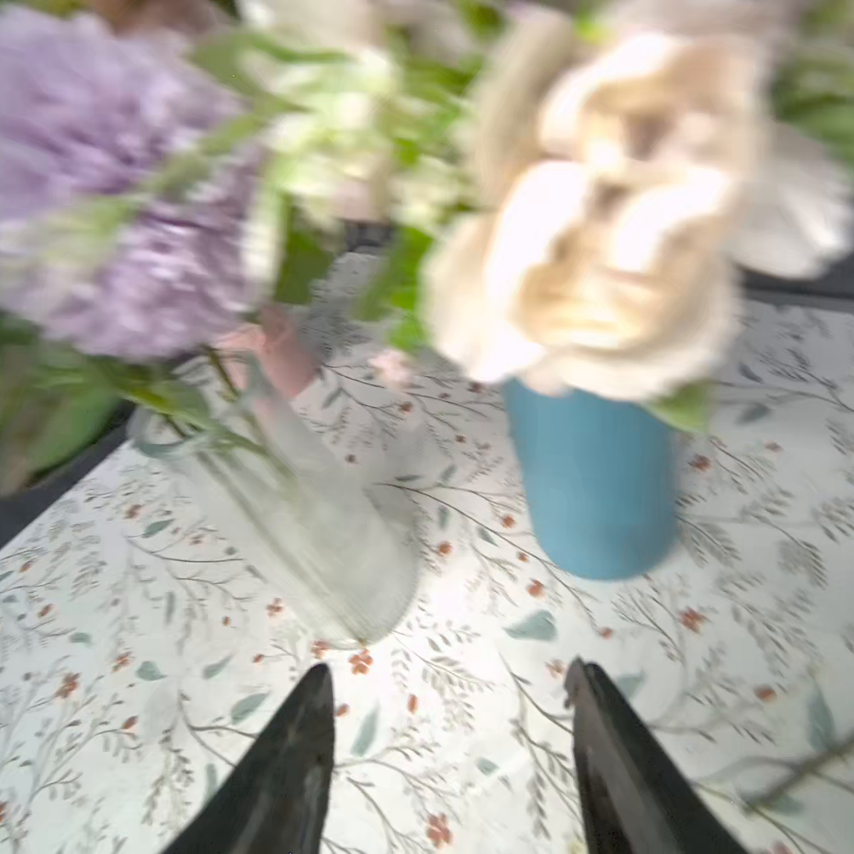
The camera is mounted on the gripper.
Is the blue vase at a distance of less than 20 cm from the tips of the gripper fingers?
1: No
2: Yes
2

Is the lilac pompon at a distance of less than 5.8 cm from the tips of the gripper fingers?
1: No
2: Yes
1

